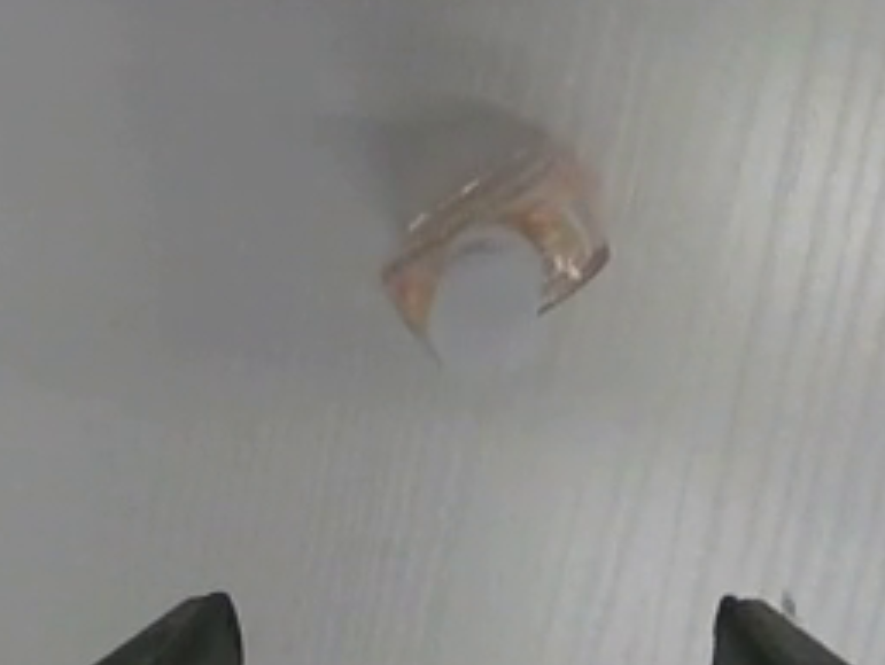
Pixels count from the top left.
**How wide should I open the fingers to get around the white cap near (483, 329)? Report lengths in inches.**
0.6 inches.

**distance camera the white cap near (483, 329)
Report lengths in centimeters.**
19.8 centimeters.

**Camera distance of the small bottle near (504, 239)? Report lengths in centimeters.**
20.2 centimeters.

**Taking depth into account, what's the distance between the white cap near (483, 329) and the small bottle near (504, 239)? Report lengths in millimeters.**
15 millimeters.

